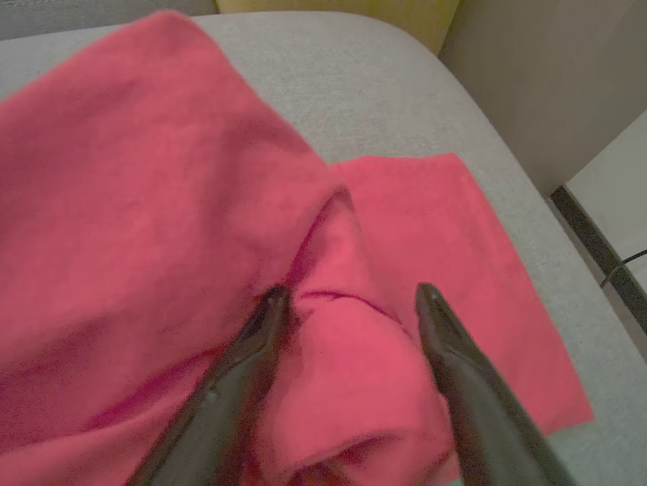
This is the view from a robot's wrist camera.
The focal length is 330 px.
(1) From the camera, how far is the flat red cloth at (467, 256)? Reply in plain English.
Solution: It's 16.9 cm away.
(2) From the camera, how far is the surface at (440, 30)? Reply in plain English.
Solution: It's 45.6 cm away.
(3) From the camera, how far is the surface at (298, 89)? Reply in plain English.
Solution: It's 23.9 cm away.
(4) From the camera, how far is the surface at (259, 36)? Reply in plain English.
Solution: It's 27.6 cm away.
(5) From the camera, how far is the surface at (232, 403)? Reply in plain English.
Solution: It's 6.7 cm away.
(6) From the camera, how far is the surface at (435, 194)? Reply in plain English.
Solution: It's 18.7 cm away.
